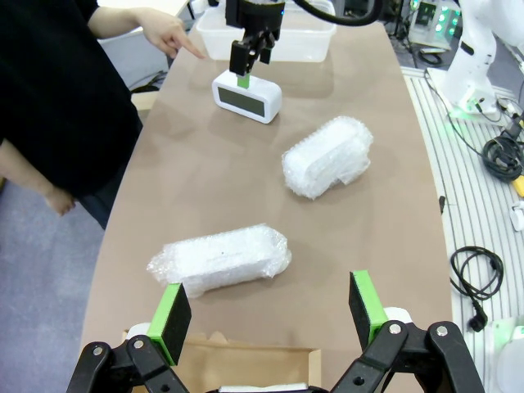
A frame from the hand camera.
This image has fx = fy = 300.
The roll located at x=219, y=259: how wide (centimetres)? 7.2
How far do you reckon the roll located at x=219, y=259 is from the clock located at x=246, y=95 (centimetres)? 32.1
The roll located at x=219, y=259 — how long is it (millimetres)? 175
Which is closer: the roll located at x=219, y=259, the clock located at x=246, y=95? roll
